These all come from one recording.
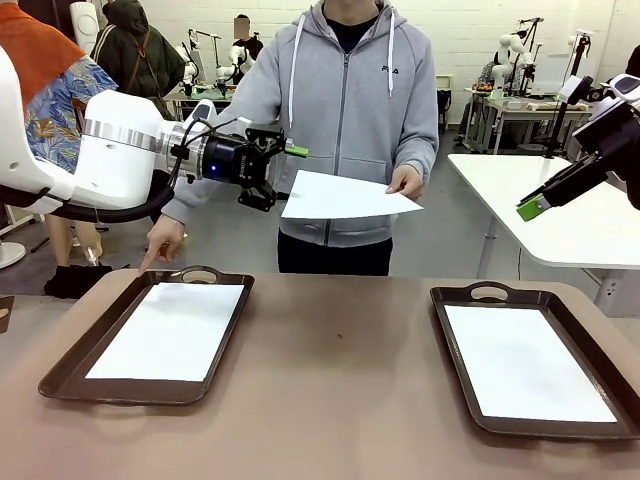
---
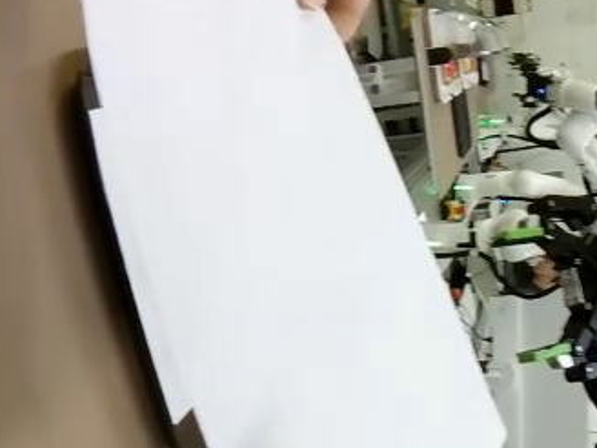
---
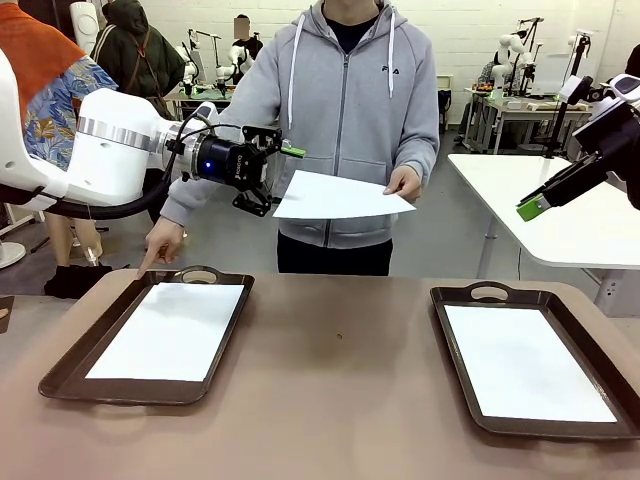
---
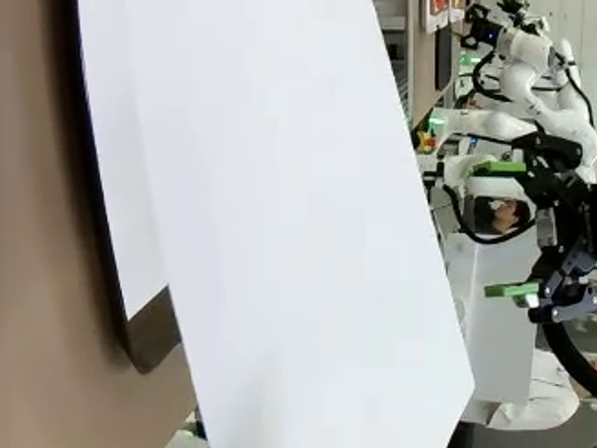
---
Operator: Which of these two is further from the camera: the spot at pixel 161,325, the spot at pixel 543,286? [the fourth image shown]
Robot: The spot at pixel 161,325
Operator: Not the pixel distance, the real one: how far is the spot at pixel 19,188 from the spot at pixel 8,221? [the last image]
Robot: 2.6 centimetres
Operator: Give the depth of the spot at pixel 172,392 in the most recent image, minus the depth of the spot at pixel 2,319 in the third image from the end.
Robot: 26.0 centimetres
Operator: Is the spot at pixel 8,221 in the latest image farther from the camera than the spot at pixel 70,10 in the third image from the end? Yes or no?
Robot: No
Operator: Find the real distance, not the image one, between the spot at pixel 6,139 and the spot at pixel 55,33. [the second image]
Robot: 11.0 centimetres
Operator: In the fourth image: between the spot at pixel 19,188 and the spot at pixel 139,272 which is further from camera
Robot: The spot at pixel 139,272
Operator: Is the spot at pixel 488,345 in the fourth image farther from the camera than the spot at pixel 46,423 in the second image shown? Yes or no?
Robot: Yes
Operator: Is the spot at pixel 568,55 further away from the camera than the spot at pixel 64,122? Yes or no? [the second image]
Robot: Yes
